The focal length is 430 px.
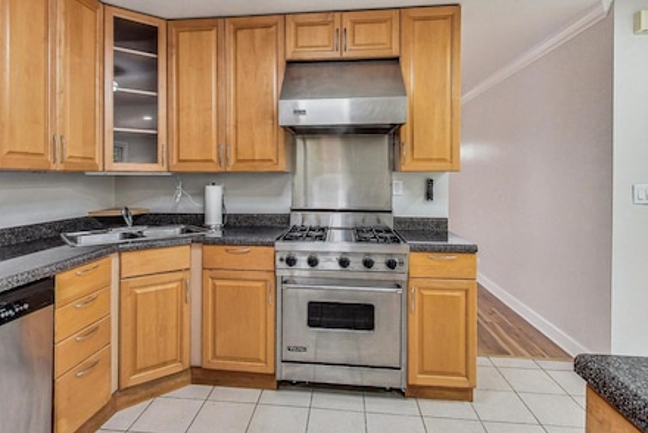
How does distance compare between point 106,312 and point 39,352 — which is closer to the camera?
point 39,352

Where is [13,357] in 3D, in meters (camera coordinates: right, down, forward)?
(-1.14, 0.52, 1.51)

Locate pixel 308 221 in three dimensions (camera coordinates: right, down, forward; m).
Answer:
(-0.12, 0.04, 3.11)

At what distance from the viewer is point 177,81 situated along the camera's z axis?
2.85 meters

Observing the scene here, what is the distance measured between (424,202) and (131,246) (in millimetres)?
1969

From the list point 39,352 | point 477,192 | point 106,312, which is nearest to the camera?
point 39,352

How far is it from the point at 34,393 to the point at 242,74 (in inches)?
83.5

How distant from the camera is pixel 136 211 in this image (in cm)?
300

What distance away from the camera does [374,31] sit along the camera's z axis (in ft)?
9.08

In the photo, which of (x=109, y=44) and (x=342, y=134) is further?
(x=342, y=134)

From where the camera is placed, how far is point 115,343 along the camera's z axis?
2.29 m

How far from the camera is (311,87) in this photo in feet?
8.78

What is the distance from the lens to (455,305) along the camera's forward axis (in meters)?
2.49

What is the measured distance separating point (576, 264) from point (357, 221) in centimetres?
160

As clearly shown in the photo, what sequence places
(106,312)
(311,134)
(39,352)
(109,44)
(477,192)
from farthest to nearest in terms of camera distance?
(477,192)
(311,134)
(109,44)
(106,312)
(39,352)

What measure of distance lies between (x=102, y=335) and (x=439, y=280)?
1.85 metres

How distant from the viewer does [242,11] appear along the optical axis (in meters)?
2.76

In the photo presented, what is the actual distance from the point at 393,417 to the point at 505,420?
0.59m

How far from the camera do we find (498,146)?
4718 millimetres

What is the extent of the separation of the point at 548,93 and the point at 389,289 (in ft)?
7.51

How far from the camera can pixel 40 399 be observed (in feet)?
5.43

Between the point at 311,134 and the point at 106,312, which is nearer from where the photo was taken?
the point at 106,312

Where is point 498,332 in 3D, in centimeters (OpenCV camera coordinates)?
(145, 97, 369)
